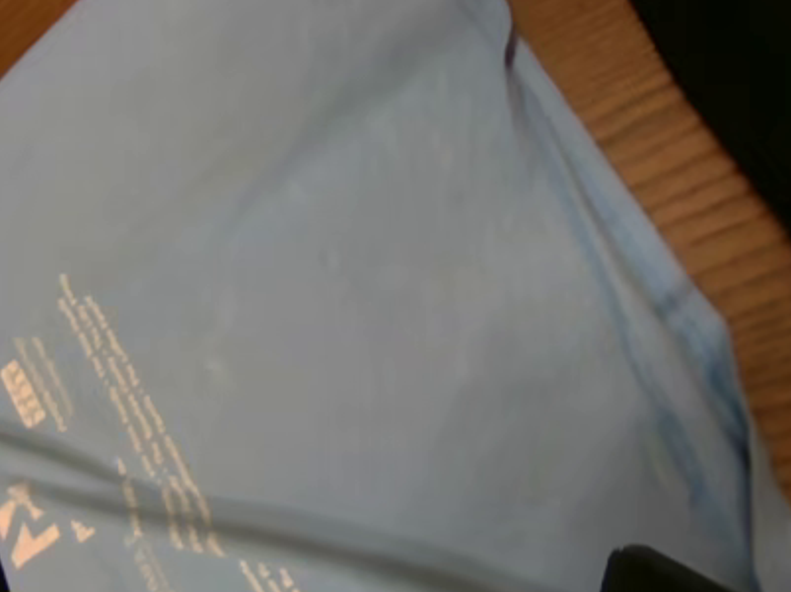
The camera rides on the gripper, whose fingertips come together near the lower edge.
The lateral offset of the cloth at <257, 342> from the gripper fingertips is 1 inch left.
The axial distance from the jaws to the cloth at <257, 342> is 9 inches.
